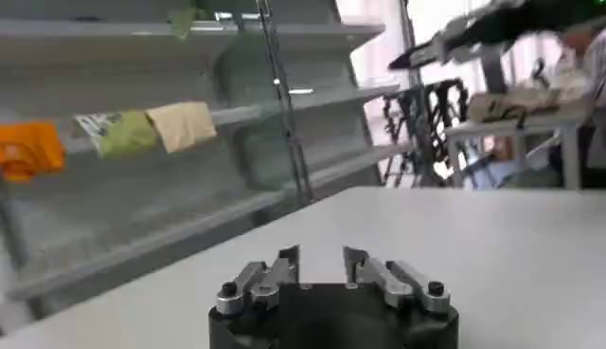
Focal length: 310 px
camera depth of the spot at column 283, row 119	122.4 cm.
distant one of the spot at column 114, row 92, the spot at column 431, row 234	The spot at column 114, row 92.
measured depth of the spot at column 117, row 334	36.7 cm.
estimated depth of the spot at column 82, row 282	120.0 cm.
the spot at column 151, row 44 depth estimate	114.0 cm.
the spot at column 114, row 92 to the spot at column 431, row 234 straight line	138.9 cm.
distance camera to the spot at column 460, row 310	27.6 cm.
